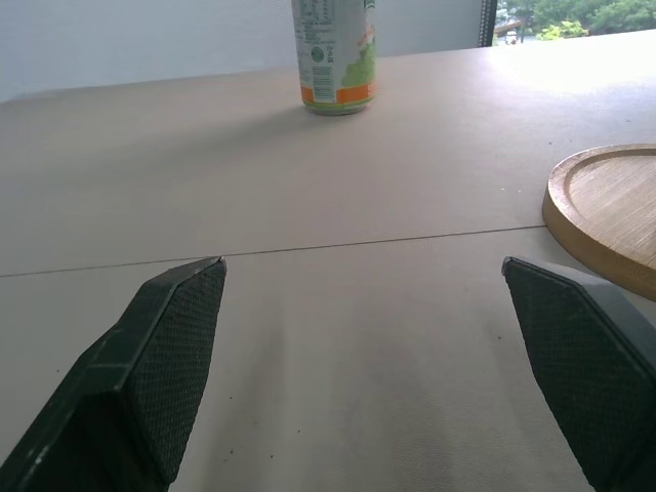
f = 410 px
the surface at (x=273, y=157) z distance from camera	28.9 centimeters
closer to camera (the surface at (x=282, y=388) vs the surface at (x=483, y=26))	the surface at (x=282, y=388)
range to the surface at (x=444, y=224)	19.6 centimeters
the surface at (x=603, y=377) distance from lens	6.5 centimeters
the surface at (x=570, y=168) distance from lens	20.9 centimeters
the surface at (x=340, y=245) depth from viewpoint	18.9 centimeters
